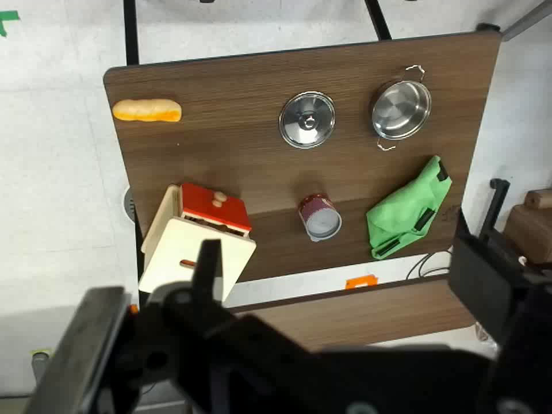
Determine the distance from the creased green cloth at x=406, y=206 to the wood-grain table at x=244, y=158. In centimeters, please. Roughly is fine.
33 cm.
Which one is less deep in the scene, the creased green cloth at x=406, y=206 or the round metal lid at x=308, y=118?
The round metal lid.
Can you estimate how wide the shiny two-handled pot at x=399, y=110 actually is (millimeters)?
106 mm.
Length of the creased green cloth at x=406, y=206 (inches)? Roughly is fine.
8 in.
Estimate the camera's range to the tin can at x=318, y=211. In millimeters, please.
766 mm.
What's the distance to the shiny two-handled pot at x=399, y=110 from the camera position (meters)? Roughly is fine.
0.72 m.
